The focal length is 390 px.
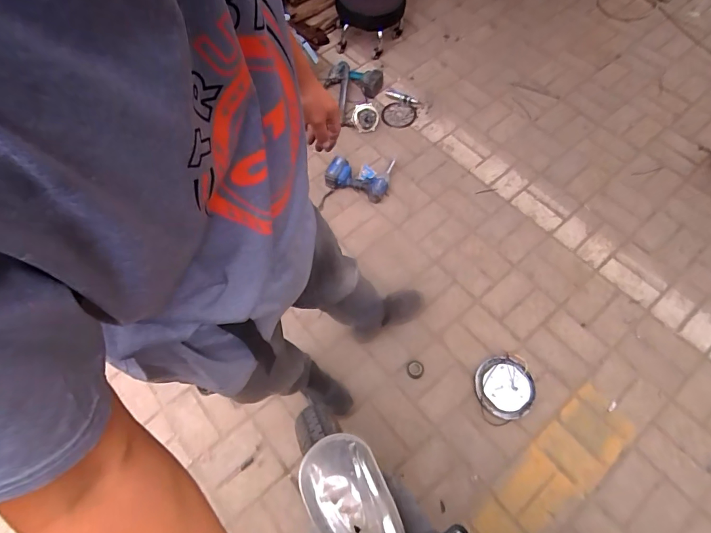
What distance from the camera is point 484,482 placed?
1083 mm

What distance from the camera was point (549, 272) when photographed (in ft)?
4.443

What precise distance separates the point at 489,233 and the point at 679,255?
2.256ft

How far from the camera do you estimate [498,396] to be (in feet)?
3.836

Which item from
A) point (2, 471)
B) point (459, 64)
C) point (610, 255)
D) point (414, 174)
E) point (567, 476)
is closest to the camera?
point (2, 471)

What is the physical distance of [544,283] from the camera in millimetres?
1335

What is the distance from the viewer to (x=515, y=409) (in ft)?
3.807

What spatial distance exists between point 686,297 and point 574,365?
0.476m

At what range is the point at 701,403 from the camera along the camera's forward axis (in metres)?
1.147

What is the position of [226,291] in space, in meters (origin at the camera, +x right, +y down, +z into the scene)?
(-0.129, 0.025, 0.391)

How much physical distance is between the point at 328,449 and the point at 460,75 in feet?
5.674

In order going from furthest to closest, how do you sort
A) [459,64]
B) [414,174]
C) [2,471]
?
[459,64] > [414,174] > [2,471]

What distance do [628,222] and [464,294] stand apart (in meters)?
0.699

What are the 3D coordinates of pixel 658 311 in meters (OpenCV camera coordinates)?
(1.024, 0.152, 1.320)

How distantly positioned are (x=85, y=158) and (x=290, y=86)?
0.661ft

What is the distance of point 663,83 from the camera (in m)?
1.724

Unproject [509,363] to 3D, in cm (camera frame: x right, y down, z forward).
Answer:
(47.0, 29.6, 119.4)

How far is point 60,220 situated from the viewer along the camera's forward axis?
19.3 centimetres

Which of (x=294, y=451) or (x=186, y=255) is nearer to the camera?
(x=186, y=255)

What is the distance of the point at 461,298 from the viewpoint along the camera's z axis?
1.329 m

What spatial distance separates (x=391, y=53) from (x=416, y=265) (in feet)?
3.645

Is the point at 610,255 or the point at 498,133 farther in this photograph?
the point at 498,133

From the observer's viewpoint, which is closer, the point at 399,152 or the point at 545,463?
the point at 545,463
